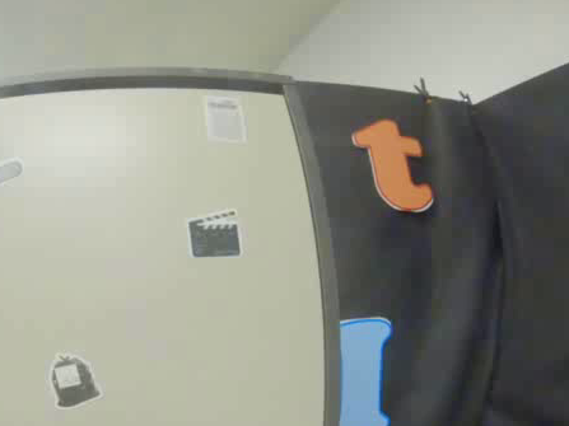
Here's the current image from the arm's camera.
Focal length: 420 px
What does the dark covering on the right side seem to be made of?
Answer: Black cloth
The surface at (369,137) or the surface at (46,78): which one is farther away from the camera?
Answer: the surface at (369,137)
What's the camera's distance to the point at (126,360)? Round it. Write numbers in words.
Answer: twenty-nine centimetres
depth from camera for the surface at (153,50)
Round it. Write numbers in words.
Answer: one hundred eighty-nine centimetres
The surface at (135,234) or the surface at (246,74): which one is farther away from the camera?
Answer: the surface at (246,74)
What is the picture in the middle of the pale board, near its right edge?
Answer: It is a cutout picture of a film clapperboard.
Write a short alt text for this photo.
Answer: A pale framed board with grey picture cutouts stands beside dark hanging fabric decorated with colourful letters.
